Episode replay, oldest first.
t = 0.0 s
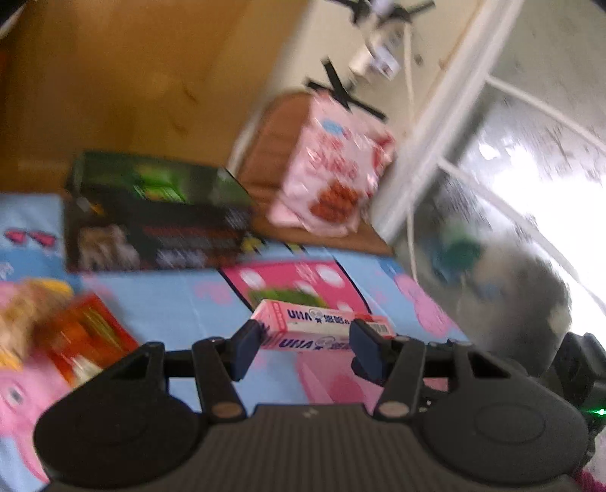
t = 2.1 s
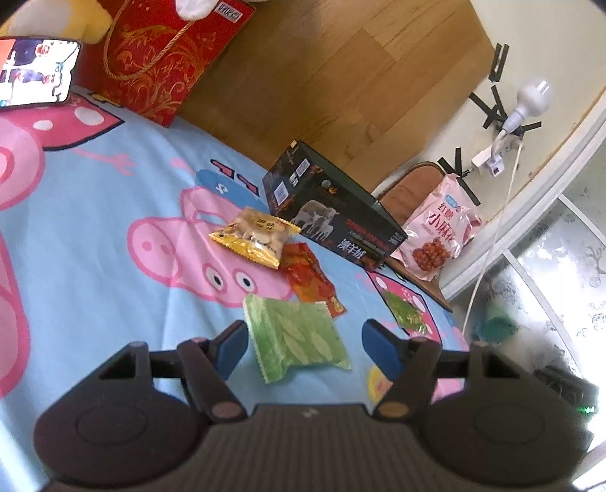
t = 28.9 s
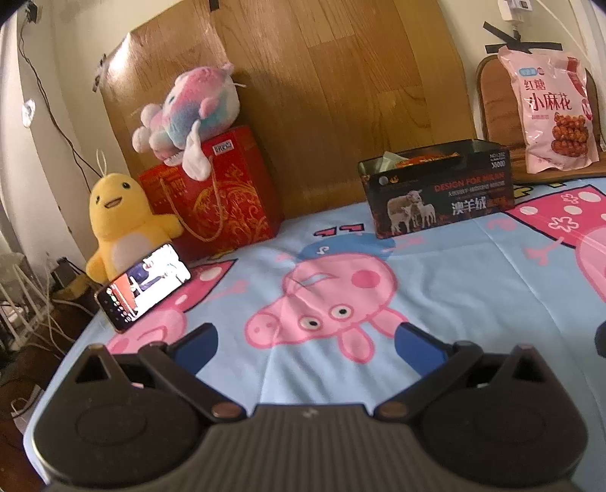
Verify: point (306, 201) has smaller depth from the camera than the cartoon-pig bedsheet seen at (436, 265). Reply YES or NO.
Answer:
NO
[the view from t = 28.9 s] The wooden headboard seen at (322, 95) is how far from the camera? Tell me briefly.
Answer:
Depth: 43.2 centimeters.
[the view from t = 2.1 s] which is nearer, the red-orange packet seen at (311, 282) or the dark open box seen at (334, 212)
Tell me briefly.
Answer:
The red-orange packet, it seems.
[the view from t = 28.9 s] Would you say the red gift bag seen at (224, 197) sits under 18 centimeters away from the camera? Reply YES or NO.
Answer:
NO
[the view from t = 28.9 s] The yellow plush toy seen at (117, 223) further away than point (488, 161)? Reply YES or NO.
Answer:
YES
